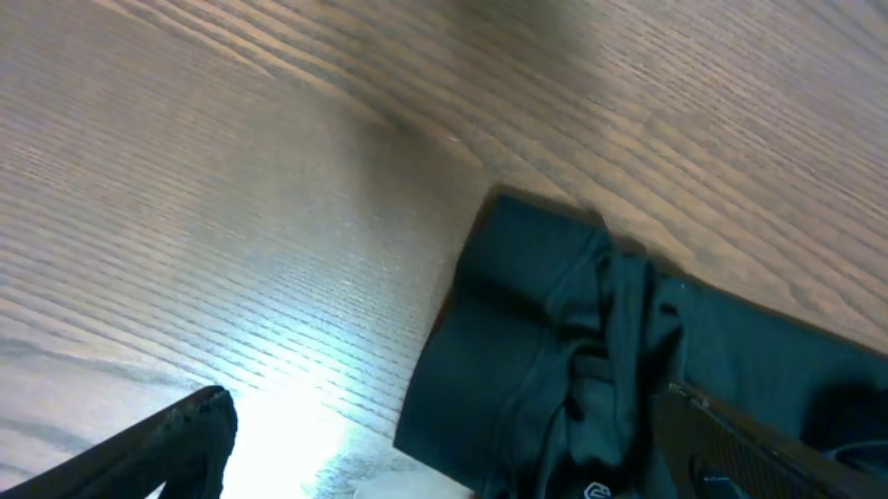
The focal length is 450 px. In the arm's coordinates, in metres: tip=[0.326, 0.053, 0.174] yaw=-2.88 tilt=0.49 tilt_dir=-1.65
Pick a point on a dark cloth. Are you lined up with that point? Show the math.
Dark cloth: pixel (569, 334)
Where the gripper would land: (392, 305)
Gap right in the image ≈ 0.110 m
Gap up in the image ≈ -0.019 m
Image right, in the arm's axes = (cos(yaw), sin(yaw)) = (cos(-2.88), sin(-2.88)) = (-0.966, -0.259)
Image up, in the arm's axes = (-sin(yaw), cos(yaw)) = (0.259, -0.966)
Move = gap right × image right + gap up × image up = 0.110 × (-0.966, -0.259) + (-0.019) × (0.259, -0.966) = (-0.111, -0.010) m
Goal = tip + move = (0.326, 0.053) + (-0.111, -0.010) = (0.215, 0.043) m
Distance to move = √((-0.111)² + (-0.010)²) = 0.111 m
Lined up (within 0.02 m)? 0.111 ≥ 0.02, so no
